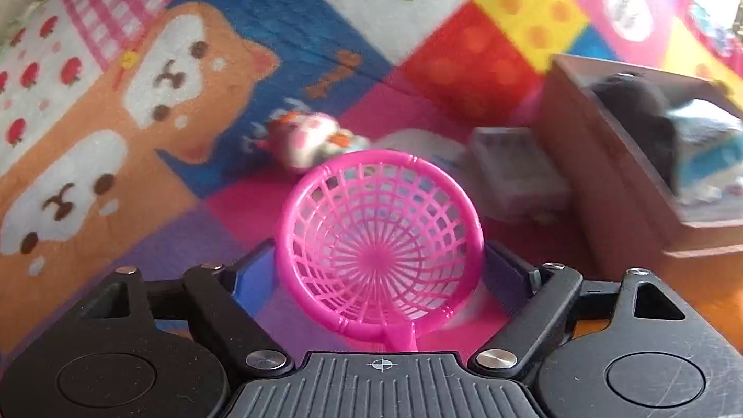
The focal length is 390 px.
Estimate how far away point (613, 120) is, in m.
0.200
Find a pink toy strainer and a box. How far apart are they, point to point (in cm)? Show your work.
Pink toy strainer: pixel (380, 241), depth ≈ 13.8 cm
Box: pixel (625, 206), depth ≈ 18.0 cm
Difference across the image ≈ 13.1 cm
Depth difference = 18.0 - 13.8 = 4.2 cm
Straight-line distance = √(difference across the image² + depth difference²) = √(13.1² + 4.2²) = 13.8 cm
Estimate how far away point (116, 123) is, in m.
0.292
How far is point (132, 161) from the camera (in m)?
0.276
